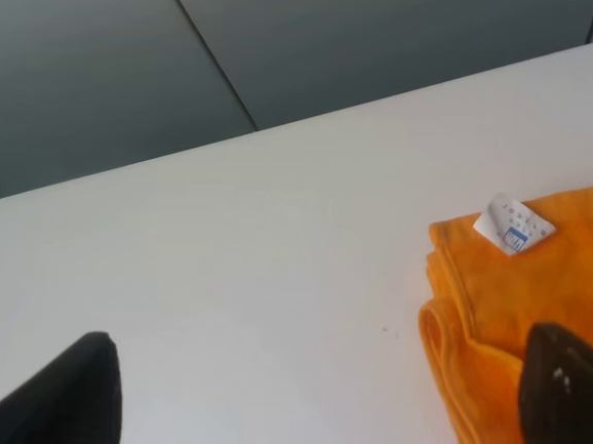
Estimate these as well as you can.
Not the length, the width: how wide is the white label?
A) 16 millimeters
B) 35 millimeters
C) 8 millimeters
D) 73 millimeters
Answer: B) 35 millimeters
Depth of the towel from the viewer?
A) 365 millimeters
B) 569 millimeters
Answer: A) 365 millimeters
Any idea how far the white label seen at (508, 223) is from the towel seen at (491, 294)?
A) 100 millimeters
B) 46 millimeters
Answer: B) 46 millimeters
